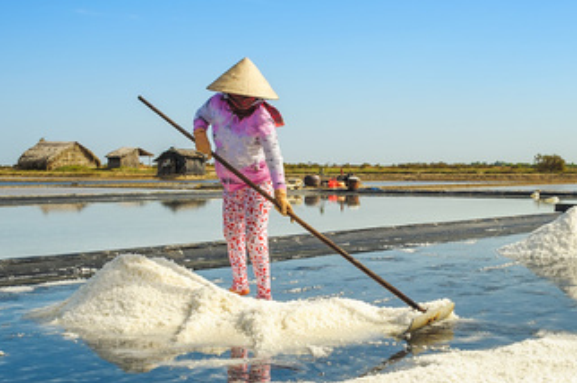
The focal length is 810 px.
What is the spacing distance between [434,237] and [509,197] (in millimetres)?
11213

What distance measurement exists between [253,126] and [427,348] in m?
1.96

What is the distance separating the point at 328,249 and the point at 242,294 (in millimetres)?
3853

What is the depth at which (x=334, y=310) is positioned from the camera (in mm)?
4967

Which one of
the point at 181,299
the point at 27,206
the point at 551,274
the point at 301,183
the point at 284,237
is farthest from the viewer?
the point at 301,183

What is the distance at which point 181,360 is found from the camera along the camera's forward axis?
4.23 m

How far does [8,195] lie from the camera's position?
24.3 meters

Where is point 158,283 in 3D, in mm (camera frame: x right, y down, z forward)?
(-815, 597, 5353)

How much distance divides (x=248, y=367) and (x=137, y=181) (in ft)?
108

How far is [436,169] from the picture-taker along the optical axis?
197 feet

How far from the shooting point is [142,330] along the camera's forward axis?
4.98 meters

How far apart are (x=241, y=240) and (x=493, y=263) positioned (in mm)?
3156

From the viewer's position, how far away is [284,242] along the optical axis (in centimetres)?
997

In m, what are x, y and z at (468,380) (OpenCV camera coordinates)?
(0.77, 0.81, 3.38)

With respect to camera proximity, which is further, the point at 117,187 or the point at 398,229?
the point at 117,187

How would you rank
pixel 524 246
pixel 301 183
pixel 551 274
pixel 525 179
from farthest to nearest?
pixel 525 179
pixel 301 183
pixel 524 246
pixel 551 274

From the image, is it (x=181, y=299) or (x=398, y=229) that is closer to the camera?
(x=181, y=299)

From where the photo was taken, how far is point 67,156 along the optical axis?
50.4m

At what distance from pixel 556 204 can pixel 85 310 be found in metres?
13.3

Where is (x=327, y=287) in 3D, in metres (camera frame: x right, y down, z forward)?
(0.31, 0.78, 6.60)

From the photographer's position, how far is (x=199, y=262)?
8359mm

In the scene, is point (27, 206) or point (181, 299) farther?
point (27, 206)

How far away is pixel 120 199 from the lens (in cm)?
2185
